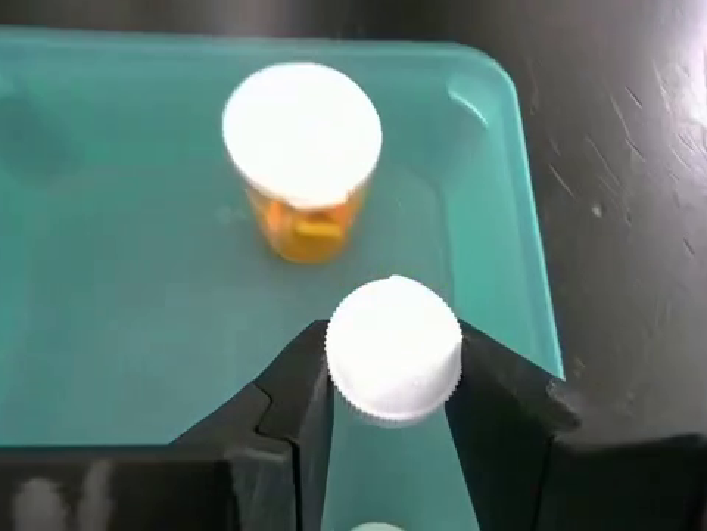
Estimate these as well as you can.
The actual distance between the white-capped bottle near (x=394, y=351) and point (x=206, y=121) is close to 13 centimetres.
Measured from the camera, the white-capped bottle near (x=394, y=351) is 10 centimetres away.
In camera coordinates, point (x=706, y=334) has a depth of 20 centimetres.
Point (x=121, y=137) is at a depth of 19 centimetres.
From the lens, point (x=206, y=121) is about 18 centimetres away.
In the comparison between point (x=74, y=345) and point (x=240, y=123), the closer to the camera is point (x=240, y=123).
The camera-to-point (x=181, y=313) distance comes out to 19 centimetres.
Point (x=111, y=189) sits 21 centimetres from the camera.
